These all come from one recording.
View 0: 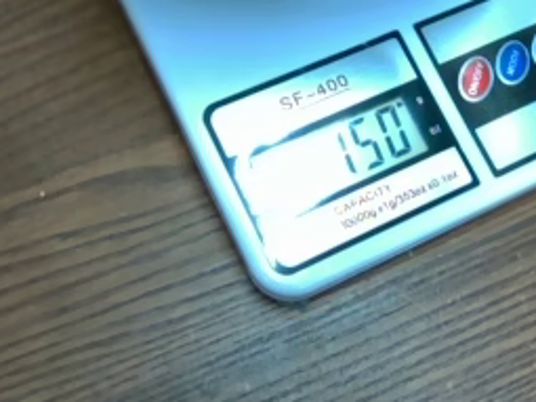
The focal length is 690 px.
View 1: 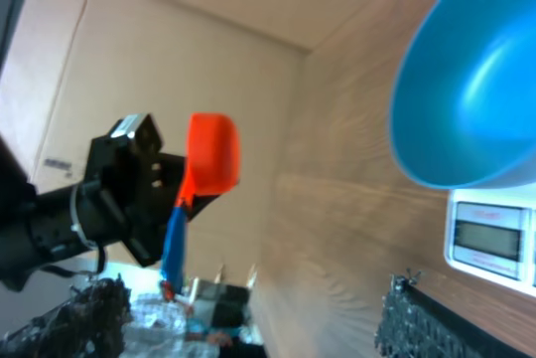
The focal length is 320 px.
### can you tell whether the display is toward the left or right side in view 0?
Right

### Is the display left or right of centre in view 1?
Right

